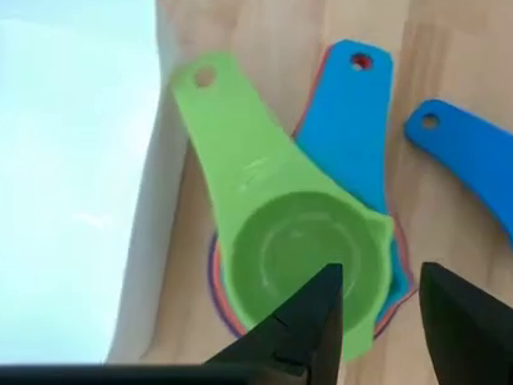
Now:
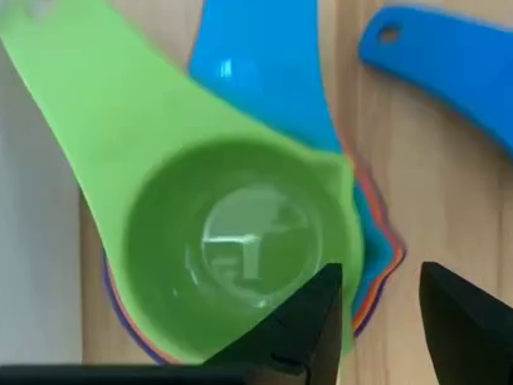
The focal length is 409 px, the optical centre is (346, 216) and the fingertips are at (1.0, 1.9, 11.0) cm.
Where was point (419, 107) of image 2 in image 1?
[442, 181]
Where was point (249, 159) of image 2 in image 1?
[320, 206]
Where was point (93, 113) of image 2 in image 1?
[226, 159]
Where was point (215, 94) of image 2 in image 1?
[309, 158]
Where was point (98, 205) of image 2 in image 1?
[224, 223]
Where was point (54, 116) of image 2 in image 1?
[200, 157]
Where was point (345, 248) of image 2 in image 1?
[378, 281]
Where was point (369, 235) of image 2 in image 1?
[395, 274]
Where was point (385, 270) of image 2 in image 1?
[400, 300]
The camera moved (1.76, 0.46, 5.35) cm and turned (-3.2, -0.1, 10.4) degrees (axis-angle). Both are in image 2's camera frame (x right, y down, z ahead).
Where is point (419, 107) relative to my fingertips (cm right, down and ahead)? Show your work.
Same point in image 1: (442, 181)
Lens distortion: small
Without the rotation = (442, 181) rotated by (3.2, 0.1, -10.4) degrees = (433, 141)
Disparity in y = 141 − 107 = 34 px
Pixels from centre = 141 − 216 = -75 px
Depth = (focal length × move down − pixels from centre × move ahead) ÷ disparity = (409 × 0.46 − (-75) × 5.35) ÷ 34 = (188.14 − (-401.25)) ÷ 34 = 589.39 ÷ 34 = 17.3 cm
Right of the camera = (x − centre x) × depth ÷ focal length = (419 − 346) × 17.3 ÷ 409 = 3.1 cm
Down from the camera = (y − centre y) × depth ÷ focal length = (107 − 216) × 17.3 ÷ 409 = -4.6 cm
From the fingertips = (right, down, depth) − fingertips = (3.1, -4.6, 17.3) − (1.0, 1.9, 11.0) = (2.1, -6.5, 6.3) cm
Would closing now pinch that exact spot? no
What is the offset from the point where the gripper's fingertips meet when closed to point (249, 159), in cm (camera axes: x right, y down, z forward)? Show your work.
Same point in image 1: (320, 206)
Lens distortion: small
Without the rotation = (320, 206) rotated by (3.2, 0.1, -10.4) degrees = (317, 188)
Disparity in x = 317 − 249 = 68 px
Pixels from centre = 317 − 346 = -29 px
Depth = (focal length × move right − pixels from centre × move ahead) ÷ disparity = (409 × 1.76 − (-29) × 5.35) ÷ 68 = (719.84 − (-155.15)) ÷ 68 = 874.99 ÷ 68 = 12.9 cm
Right of the camera = (x − centre x) × depth ÷ focal length = (249 − 346) × 12.9 ÷ 409 = -3.1 cm
Down from the camera = (y − centre y) × depth ÷ focal length = (159 − 216) × 12.9 ÷ 409 = -1.8 cm
From the fingertips = (right, down, depth) − fingertips = (-3.1, -1.8, 12.9) − (1.0, 1.9, 11.0) = (-4.1, -3.7, 1.9) cm
Would closing now pinch that exact spot? no
